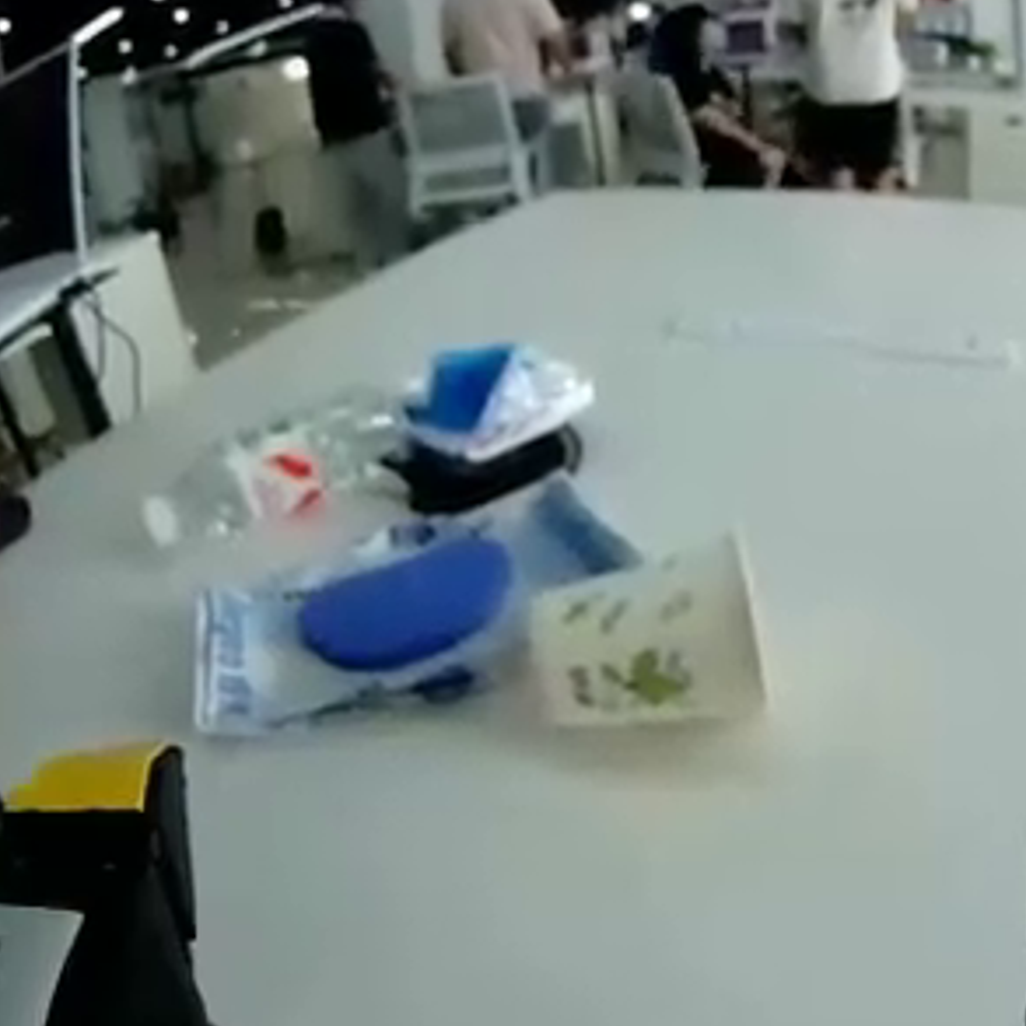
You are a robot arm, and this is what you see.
1. With the paper cup as the goal, is the required motion of the small blue packet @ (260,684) to the left or to the right in the image?
right
2. At a 9 centimeters opening, is the paper cup too wide for the gripper fingers? Write 1 for yes and 0 for no.
0
